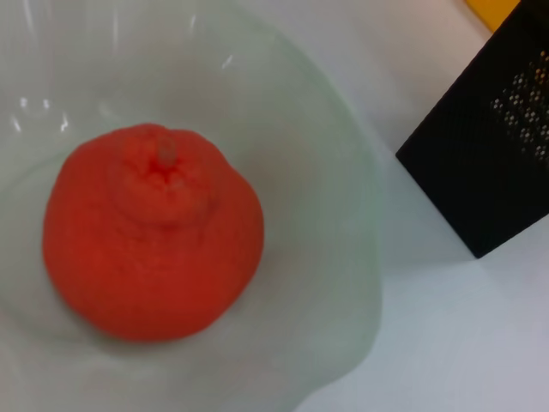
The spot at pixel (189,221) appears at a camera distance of 18.5 centimeters.
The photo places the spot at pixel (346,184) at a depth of 26.9 centimeters.
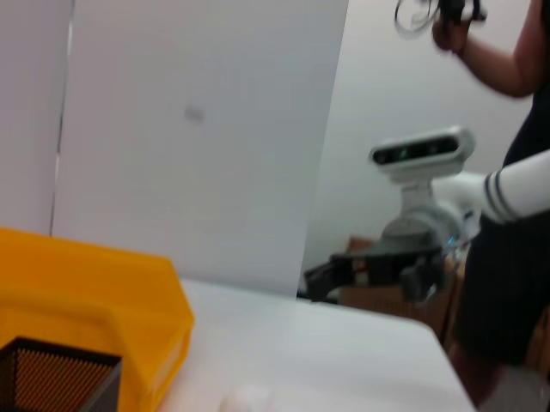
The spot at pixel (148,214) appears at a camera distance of 82.9 centimeters.
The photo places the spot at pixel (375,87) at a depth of 264.5 centimeters.
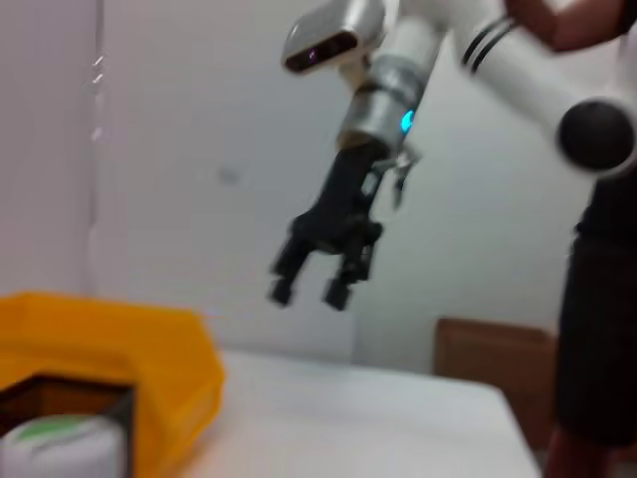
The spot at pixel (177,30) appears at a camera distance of 87.2 centimeters.
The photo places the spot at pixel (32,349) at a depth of 47.2 centimeters.
